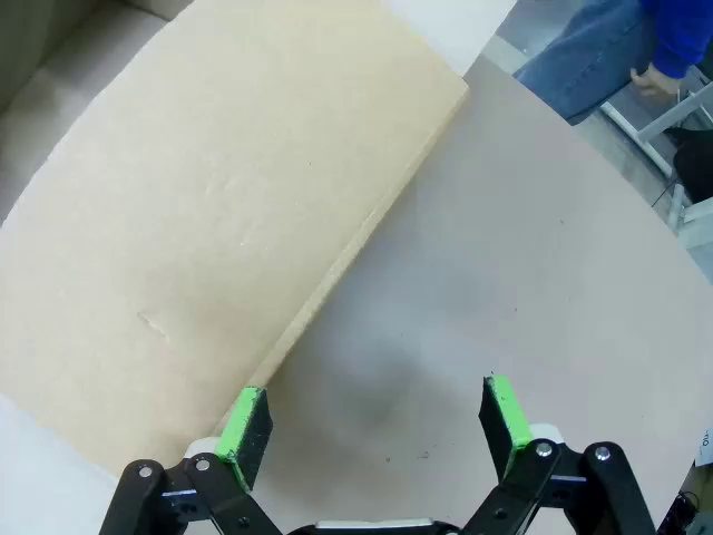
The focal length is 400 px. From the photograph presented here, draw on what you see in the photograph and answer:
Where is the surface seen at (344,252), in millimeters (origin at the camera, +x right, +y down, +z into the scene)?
(-5, -10, 164)

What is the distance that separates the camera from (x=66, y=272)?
12.4cm

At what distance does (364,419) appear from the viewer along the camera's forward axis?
257 millimetres

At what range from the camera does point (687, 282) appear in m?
0.32

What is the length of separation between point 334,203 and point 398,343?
0.14m

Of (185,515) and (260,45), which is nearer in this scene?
(185,515)

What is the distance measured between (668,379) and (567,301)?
15.5 cm

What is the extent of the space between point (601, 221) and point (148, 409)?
1.165 feet

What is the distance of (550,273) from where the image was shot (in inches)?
11.50

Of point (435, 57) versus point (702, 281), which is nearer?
point (435, 57)

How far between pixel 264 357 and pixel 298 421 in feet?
0.38

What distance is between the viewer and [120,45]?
27.2 cm

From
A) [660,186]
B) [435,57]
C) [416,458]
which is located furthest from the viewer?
[660,186]

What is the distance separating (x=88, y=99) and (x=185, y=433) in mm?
288

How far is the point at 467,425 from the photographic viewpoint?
0.27m

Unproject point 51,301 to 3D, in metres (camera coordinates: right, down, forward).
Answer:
(-0.116, 0.009, 0.122)

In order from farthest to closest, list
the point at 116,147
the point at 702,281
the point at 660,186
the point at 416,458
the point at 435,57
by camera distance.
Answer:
1. the point at 660,186
2. the point at 702,281
3. the point at 416,458
4. the point at 435,57
5. the point at 116,147

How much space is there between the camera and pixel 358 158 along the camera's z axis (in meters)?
0.17

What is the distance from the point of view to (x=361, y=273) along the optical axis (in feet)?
0.89

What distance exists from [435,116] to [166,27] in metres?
0.13

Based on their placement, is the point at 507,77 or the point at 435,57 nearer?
the point at 435,57

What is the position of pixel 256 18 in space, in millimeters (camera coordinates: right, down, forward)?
(-44, -112, 145)

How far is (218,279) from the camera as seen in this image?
0.15m
